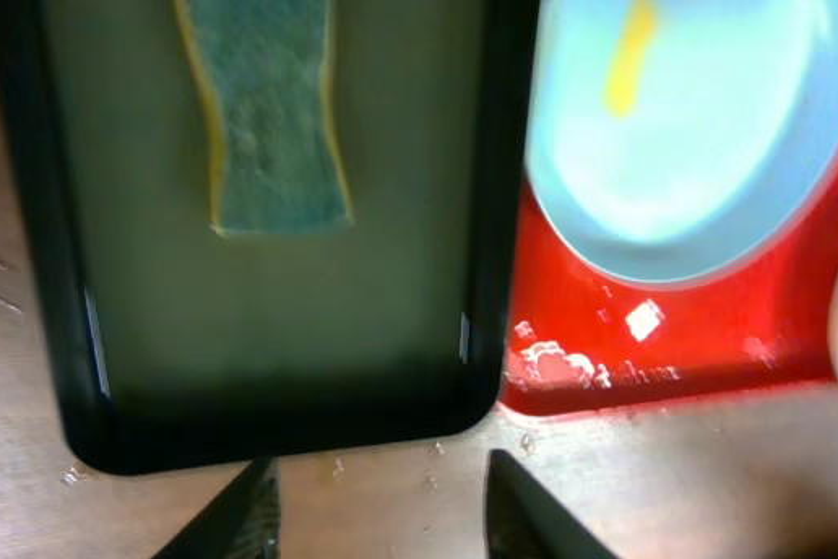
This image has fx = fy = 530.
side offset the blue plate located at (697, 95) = 15.8 centimetres to the right
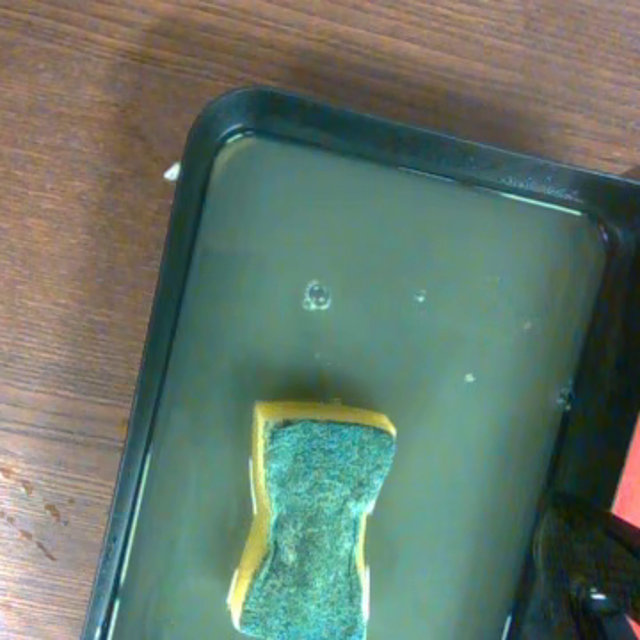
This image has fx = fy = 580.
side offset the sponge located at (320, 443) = 2.5 centimetres to the right
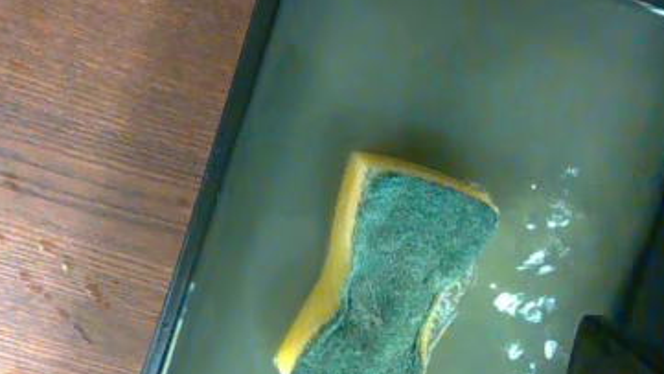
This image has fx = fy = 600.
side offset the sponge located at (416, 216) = 5.0 centimetres to the right
